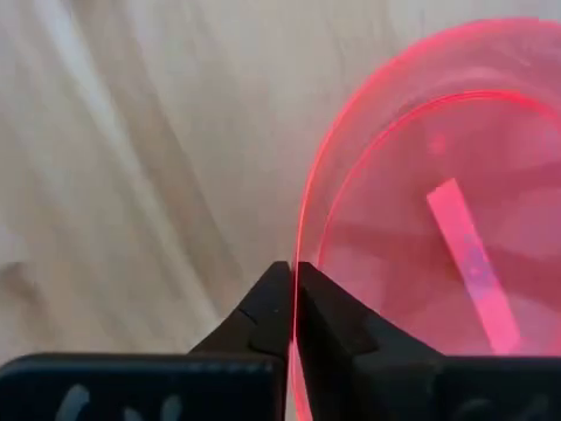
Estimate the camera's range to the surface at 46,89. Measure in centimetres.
10.7 centimetres
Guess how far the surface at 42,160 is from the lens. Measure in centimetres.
11.0 centimetres
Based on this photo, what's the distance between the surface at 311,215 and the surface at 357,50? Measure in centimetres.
5.8 centimetres
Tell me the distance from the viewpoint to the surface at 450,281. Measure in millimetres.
155 millimetres
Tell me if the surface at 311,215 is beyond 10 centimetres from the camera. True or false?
true
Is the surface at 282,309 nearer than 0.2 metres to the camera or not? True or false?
true
